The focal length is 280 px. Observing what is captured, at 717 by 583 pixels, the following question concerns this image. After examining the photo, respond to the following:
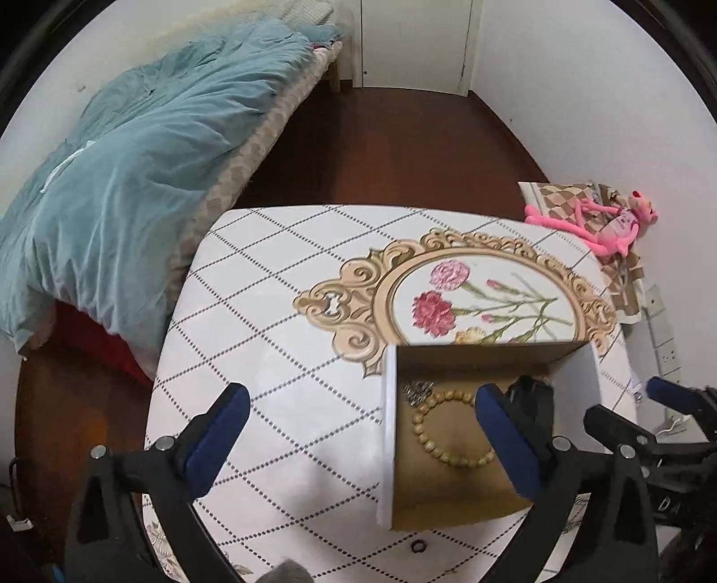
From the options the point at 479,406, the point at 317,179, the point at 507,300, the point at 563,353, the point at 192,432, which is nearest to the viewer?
the point at 192,432

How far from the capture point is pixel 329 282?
0.282 m

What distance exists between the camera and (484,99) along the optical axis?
1446mm

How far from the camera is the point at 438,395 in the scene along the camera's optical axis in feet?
0.717

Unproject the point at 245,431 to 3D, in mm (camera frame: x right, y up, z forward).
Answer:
(-102, -113, 211)

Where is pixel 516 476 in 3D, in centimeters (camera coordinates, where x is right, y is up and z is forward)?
(5.1, -5.6, 6.6)

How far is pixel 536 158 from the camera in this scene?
3.465 ft

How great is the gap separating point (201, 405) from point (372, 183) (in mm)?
1036

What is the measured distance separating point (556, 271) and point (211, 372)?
41.9 cm

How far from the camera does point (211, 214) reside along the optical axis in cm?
36.9

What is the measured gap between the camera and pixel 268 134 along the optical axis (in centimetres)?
51.1

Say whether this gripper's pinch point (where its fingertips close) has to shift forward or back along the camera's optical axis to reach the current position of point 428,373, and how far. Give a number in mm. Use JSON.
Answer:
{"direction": "forward", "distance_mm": 93}

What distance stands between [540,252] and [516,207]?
0.905 metres

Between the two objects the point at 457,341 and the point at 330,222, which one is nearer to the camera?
the point at 457,341

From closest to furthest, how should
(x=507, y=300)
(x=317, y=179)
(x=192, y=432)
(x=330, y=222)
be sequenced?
1. (x=192, y=432)
2. (x=507, y=300)
3. (x=330, y=222)
4. (x=317, y=179)

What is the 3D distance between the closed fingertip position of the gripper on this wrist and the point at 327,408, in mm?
111

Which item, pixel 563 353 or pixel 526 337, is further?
pixel 526 337

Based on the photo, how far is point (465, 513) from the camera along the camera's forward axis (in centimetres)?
14.0

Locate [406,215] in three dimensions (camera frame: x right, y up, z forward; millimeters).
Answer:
(58, 112, 330)

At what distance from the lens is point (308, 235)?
1.029ft

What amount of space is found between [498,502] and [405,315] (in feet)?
0.632

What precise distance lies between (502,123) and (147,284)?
1.919 meters

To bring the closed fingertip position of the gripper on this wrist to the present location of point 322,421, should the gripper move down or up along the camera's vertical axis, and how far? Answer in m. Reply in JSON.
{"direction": "down", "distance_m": 0.064}

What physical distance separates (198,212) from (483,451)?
465 mm

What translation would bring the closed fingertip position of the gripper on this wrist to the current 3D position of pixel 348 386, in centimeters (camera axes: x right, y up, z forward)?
(-1.0, -3.6, 10.2)

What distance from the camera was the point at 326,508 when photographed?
0.181 meters

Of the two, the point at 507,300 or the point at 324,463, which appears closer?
the point at 324,463
